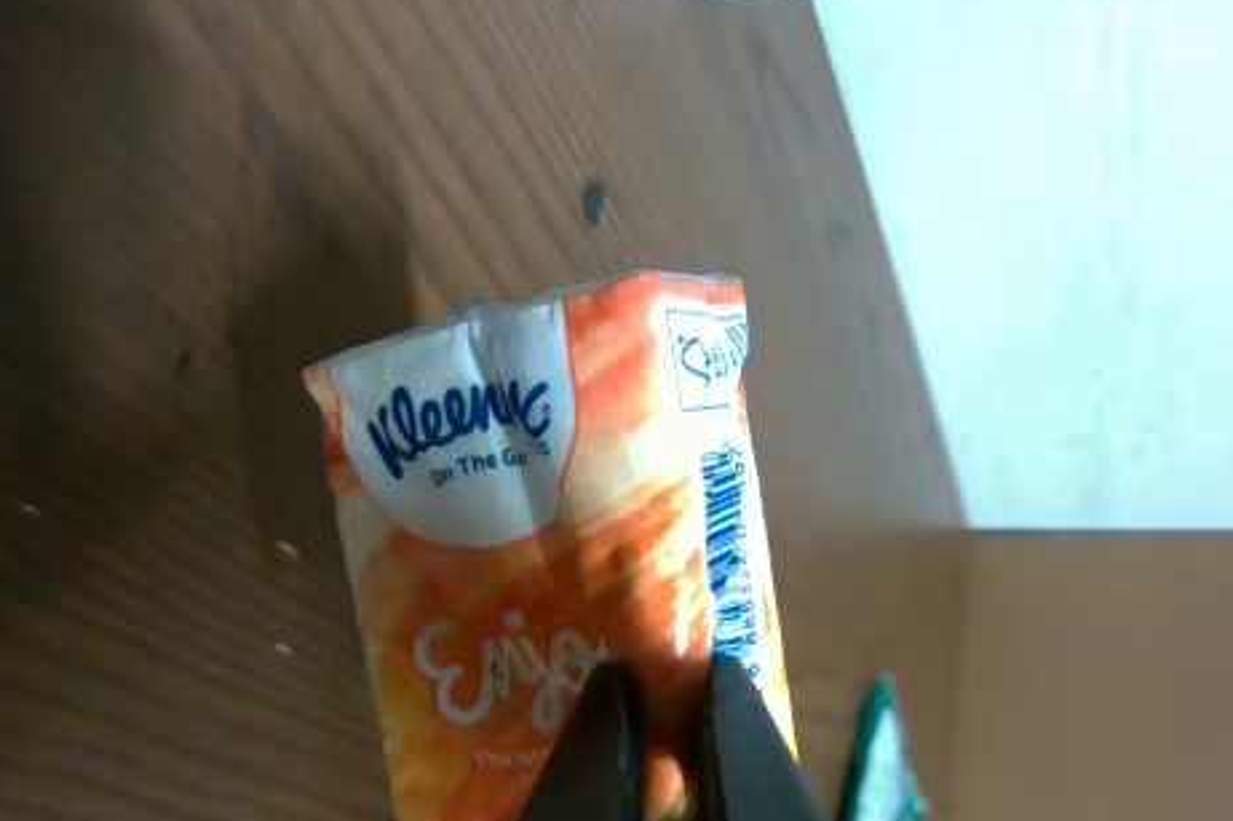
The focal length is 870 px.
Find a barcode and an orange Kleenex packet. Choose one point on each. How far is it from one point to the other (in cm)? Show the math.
Barcode: at (723, 461), depth ≈ 9.2 cm
Orange Kleenex packet: at (538, 423), depth ≈ 8.9 cm
Difference across the image ≈ 2.0 cm
Depth difference = 9.2 - 8.9 = 0.3 cm
Straight-line distance = √(difference across the image² + depth difference²) = √(2.0² + 0.3²) = 2.0 cm
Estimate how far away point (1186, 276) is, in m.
0.568
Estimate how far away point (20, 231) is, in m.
0.121
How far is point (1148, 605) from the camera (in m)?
0.796
